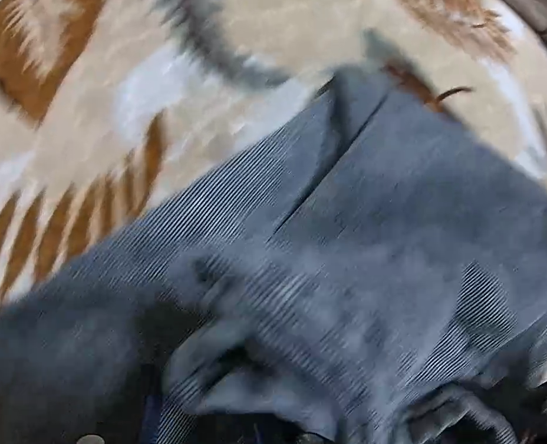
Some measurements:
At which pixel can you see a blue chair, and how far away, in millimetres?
no blue chair visible
